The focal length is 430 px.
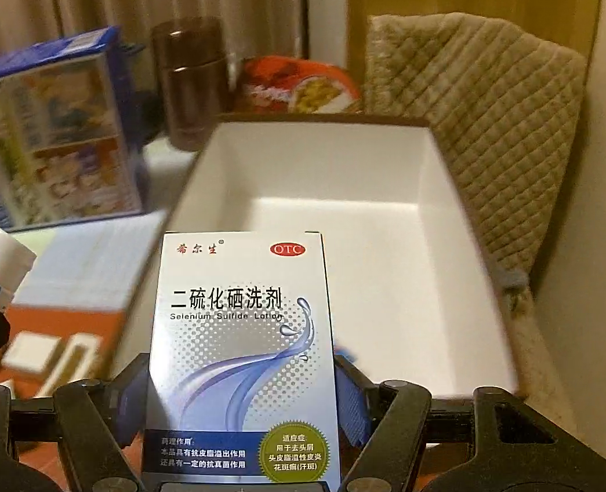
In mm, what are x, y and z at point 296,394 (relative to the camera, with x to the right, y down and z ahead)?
(-1, 43, 122)

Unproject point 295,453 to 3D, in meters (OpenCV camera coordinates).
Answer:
(-0.001, 0.058, 0.113)

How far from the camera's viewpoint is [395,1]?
2.011ft

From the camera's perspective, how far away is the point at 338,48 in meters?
0.753

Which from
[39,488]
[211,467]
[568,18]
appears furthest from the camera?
[568,18]

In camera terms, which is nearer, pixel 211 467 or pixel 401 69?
pixel 211 467

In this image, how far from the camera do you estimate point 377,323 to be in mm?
398

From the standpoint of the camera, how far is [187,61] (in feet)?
1.826

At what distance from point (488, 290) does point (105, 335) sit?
339 millimetres

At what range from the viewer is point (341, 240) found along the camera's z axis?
0.485 metres

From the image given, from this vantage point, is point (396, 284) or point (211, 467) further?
point (396, 284)

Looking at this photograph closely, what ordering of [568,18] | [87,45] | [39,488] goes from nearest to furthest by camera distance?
[39,488], [87,45], [568,18]

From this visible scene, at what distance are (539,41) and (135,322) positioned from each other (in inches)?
29.33

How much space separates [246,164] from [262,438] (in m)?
0.426

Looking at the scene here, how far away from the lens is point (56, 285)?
0.426 meters

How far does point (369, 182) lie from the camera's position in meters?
0.518

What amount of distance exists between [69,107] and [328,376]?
0.424 m

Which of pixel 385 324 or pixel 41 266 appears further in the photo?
pixel 41 266

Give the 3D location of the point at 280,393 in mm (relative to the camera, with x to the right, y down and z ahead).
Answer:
(-6, 43, 121)

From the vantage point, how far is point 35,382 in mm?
333

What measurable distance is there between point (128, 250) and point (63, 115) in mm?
174

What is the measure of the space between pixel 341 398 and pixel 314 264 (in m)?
0.046

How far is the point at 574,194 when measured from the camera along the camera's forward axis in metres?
0.789
